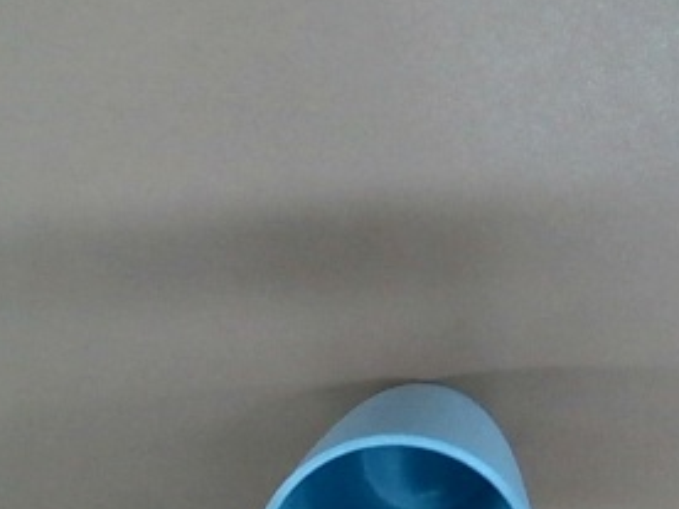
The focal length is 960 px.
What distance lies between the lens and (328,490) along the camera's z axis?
35.3cm

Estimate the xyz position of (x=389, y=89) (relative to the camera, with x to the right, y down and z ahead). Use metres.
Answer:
(0.019, -0.059, 0.350)

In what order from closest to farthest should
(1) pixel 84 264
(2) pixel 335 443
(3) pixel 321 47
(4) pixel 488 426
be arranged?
(2) pixel 335 443
(4) pixel 488 426
(3) pixel 321 47
(1) pixel 84 264

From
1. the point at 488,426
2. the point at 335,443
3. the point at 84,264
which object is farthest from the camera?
the point at 84,264

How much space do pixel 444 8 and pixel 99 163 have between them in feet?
0.453

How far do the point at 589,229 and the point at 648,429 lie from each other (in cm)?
8.0

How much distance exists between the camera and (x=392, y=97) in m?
0.350

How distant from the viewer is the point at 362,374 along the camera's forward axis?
36.5cm

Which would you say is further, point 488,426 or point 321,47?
point 321,47

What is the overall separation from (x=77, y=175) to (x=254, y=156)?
0.217ft

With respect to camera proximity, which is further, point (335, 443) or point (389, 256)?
point (389, 256)

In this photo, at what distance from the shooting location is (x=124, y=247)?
1.226 ft

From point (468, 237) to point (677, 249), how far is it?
7.8cm

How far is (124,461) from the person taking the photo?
15.13 inches

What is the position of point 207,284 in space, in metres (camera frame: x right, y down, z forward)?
(-0.048, 0.011, 0.370)

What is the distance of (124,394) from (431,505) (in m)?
0.125

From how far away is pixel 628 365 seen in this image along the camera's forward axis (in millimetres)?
347

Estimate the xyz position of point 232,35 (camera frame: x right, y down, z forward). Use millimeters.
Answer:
(-37, -78, 357)

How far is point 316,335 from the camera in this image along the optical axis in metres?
0.366

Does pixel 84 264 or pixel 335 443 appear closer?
pixel 335 443

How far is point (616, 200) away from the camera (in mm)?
340

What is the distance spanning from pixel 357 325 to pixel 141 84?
117mm

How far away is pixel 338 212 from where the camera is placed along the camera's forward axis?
35.9 centimetres
